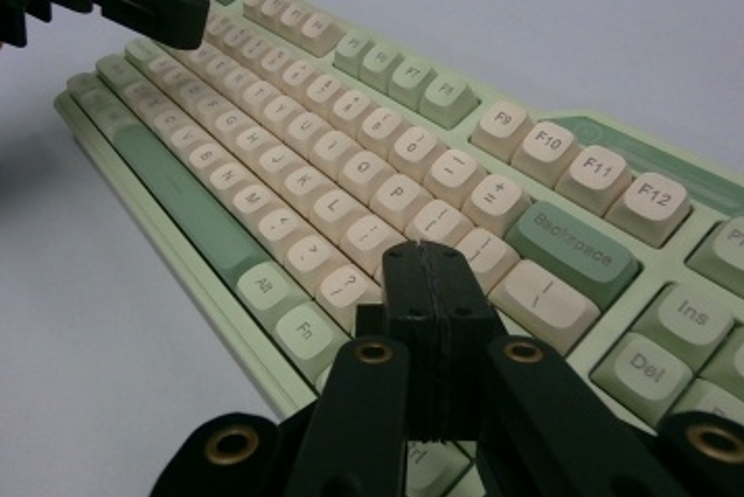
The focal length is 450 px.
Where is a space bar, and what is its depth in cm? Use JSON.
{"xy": [231, 252], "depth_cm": 16.3}
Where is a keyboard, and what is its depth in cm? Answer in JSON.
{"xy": [296, 148], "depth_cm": 19.1}
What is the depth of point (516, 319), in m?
0.132
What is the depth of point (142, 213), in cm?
19.1
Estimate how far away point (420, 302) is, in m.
0.079
